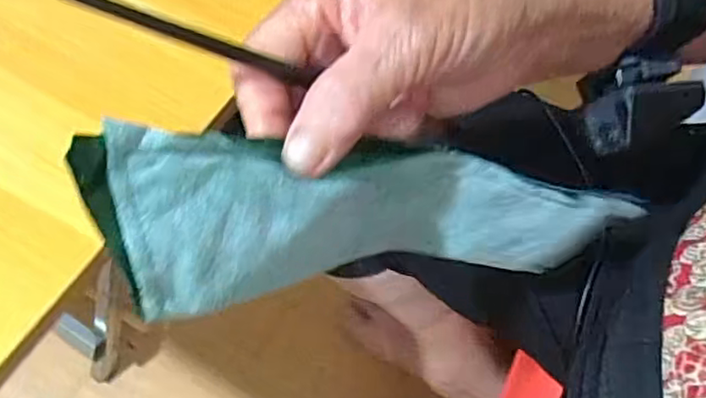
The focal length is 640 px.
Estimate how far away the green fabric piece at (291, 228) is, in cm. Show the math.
Edge pixels: (65, 158), (644, 210)
Real span ~ 23.0 cm
Apparent span = sqrt((644 - 65)**2 + (210 - 158)**2) = 581 px
Distance from the camera = focal length * real span / apparent span = 640 * 23.0 / 581 = 25.3 cm
